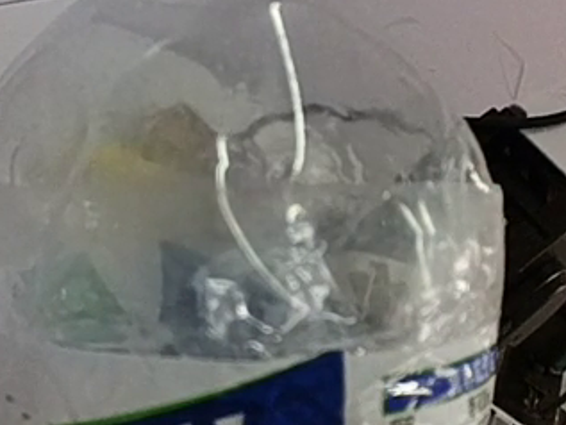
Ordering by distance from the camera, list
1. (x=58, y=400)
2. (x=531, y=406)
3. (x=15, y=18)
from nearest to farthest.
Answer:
1. (x=58, y=400)
2. (x=531, y=406)
3. (x=15, y=18)

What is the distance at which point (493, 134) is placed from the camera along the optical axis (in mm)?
261

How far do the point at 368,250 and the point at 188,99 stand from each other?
24 mm

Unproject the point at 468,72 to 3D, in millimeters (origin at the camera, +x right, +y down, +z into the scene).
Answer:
(227, -164, 700)

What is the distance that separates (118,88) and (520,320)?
0.701ft

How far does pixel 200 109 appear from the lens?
61 mm

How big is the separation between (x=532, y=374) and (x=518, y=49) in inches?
14.33

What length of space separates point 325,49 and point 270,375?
0.039 m

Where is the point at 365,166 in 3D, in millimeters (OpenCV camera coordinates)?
(8, -5, 62)

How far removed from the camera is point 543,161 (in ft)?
0.817

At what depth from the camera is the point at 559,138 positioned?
0.252m

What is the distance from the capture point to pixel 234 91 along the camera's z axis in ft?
0.207

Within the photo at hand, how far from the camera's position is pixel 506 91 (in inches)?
27.12

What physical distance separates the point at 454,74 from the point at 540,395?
0.386 metres

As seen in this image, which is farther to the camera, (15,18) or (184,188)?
(15,18)

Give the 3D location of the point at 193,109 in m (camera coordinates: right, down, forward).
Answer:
(-0.009, -0.011, 0.061)

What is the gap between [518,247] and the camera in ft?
0.766

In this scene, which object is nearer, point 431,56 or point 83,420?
point 83,420

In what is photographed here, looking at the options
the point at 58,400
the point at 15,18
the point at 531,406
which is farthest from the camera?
the point at 15,18

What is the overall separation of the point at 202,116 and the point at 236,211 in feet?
0.039

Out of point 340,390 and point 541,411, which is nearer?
point 340,390

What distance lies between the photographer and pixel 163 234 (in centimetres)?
5.4

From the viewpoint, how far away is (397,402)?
52 millimetres
